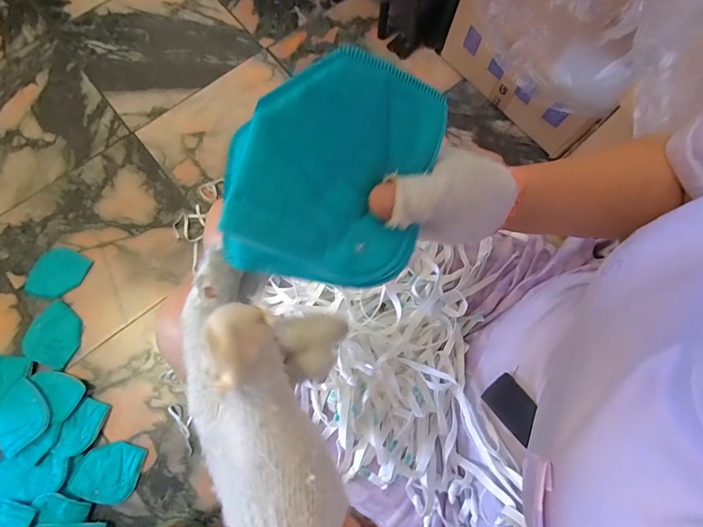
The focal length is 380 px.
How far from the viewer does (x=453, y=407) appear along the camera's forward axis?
359 mm

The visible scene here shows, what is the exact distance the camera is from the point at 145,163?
0.899m

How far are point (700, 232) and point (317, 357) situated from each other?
0.759 feet

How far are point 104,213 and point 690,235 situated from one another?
1007 mm

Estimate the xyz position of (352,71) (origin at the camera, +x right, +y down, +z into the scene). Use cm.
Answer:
(0.1, -9.5, 18.6)

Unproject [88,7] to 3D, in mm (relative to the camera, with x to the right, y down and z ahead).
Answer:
(-708, -689, 1015)

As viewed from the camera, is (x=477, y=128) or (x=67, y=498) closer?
(x=67, y=498)

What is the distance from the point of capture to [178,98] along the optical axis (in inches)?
37.30

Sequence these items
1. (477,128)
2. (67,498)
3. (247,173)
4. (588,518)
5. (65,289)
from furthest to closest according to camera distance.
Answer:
(477,128), (65,289), (67,498), (588,518), (247,173)

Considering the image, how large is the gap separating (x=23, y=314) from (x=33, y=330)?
0.044 meters

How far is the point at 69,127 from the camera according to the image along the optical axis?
920mm

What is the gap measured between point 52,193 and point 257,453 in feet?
3.302

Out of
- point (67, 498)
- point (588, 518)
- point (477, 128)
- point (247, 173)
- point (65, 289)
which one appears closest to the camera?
point (247, 173)

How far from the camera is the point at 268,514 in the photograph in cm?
15.2

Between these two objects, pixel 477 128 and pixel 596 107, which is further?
pixel 477 128

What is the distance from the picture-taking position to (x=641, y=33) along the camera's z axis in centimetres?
47.3

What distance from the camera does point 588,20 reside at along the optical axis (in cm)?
58.2

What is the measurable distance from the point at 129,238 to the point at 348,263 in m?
0.826

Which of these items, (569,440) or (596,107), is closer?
(569,440)

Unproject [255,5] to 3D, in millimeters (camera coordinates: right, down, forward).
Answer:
(-261, -698, 1021)

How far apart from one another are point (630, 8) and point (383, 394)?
645 mm

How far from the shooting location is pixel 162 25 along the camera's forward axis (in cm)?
100.2

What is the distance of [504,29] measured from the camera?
0.745 metres
